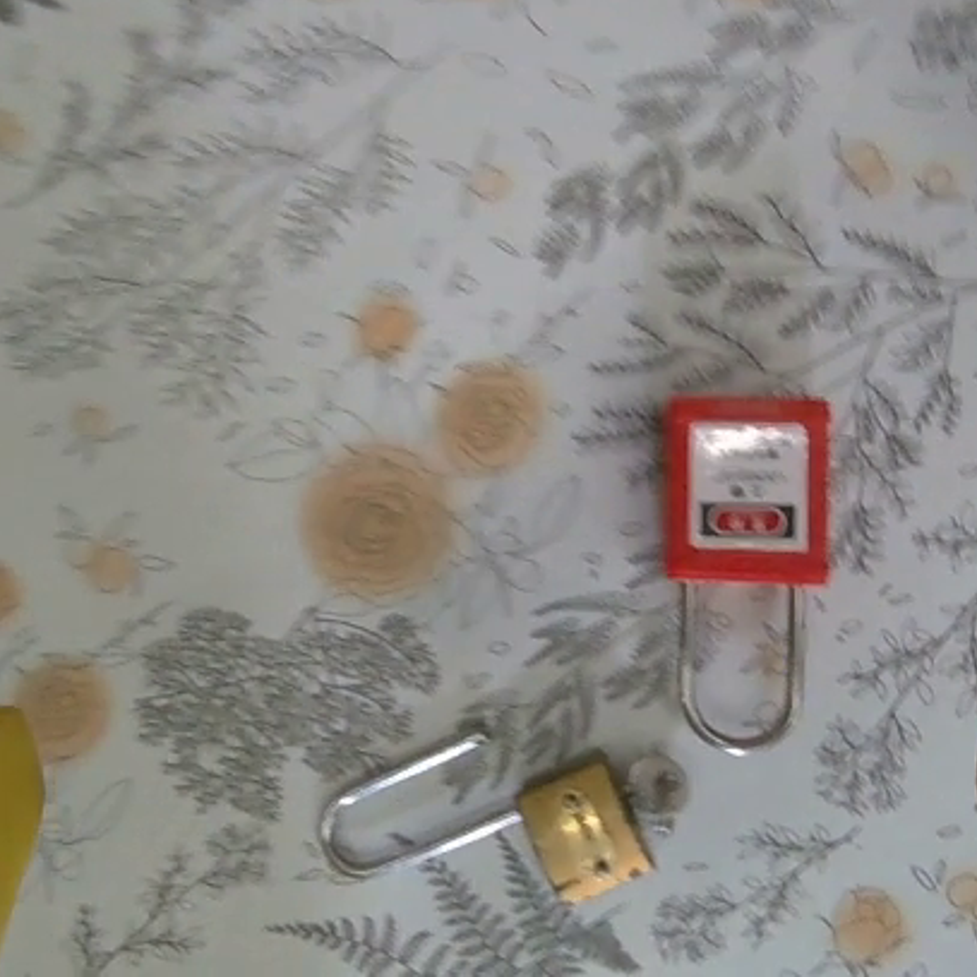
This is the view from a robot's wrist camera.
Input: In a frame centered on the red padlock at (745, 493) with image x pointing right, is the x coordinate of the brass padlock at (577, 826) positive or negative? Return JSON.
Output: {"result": "negative"}
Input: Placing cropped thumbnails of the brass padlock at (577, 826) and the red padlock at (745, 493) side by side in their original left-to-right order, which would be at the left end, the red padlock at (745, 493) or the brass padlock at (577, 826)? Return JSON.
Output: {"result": "the brass padlock"}
